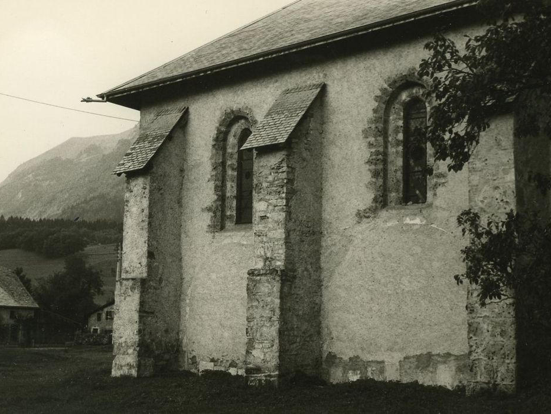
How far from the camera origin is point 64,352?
3309 cm

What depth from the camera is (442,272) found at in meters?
11.8

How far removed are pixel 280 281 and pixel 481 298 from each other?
216 inches

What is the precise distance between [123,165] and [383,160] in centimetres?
667

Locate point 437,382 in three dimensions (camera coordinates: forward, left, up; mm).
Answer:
(11587, -2872, -3107)

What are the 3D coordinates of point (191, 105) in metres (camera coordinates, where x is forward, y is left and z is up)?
(16.68, 2.15, 2.58)

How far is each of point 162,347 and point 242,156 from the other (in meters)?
4.92

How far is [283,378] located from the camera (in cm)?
1238

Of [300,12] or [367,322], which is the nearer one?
[367,322]

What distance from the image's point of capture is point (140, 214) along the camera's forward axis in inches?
620

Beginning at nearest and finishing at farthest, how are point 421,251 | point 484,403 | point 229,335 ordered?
point 484,403, point 421,251, point 229,335

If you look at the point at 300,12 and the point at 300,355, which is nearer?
the point at 300,355

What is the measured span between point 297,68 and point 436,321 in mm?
6289

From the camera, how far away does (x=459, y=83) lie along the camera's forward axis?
7.31m

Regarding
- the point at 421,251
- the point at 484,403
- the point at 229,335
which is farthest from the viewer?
the point at 229,335

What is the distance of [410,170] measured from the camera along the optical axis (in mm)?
13016

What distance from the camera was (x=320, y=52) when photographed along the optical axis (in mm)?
14058

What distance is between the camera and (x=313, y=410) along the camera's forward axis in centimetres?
1065

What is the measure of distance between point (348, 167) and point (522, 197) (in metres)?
3.74

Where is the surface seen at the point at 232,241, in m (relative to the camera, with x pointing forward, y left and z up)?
(15.15, 1.00, -0.79)

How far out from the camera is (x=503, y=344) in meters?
10.2

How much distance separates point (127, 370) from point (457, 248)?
8014mm

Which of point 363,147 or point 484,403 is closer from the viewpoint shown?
point 484,403
